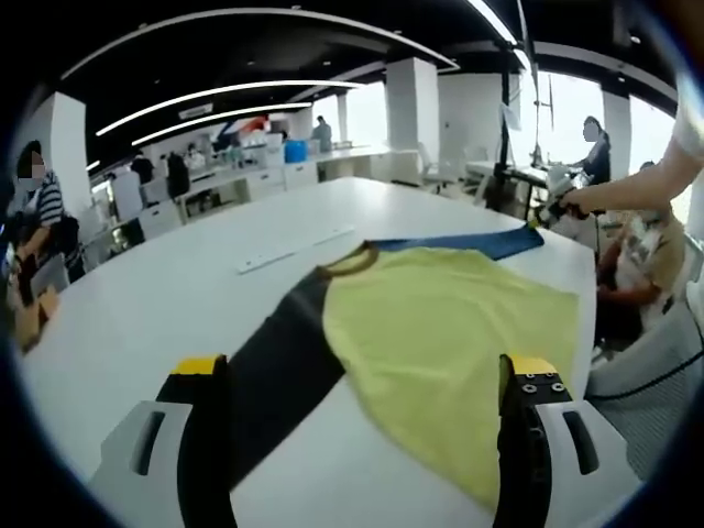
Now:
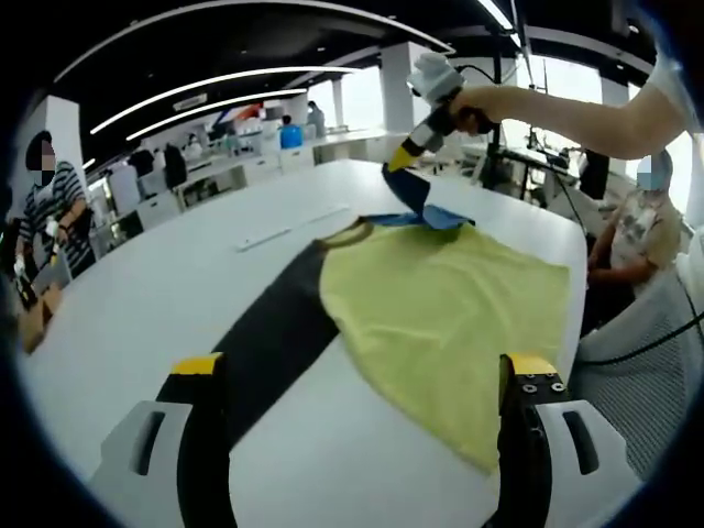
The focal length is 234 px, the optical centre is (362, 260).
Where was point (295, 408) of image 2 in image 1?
[299, 450]
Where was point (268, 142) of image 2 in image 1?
[272, 155]
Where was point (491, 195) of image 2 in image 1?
[495, 215]
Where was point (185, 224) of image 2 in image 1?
[185, 239]
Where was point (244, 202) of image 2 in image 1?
[247, 219]
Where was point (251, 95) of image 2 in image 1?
[256, 107]
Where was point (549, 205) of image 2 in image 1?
[553, 224]
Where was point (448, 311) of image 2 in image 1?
[458, 349]
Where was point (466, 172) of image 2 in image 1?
[470, 190]
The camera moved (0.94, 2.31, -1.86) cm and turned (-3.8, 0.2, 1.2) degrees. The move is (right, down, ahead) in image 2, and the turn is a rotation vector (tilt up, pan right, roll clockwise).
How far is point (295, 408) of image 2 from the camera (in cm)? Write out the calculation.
Same point in image 1: (299, 450)
Lens distortion: too large to triangulate
Depth: about 19.2 cm
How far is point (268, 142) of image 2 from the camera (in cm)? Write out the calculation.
Same point in image 1: (272, 155)
Lens distortion: too large to triangulate
Depth: about 206.9 cm
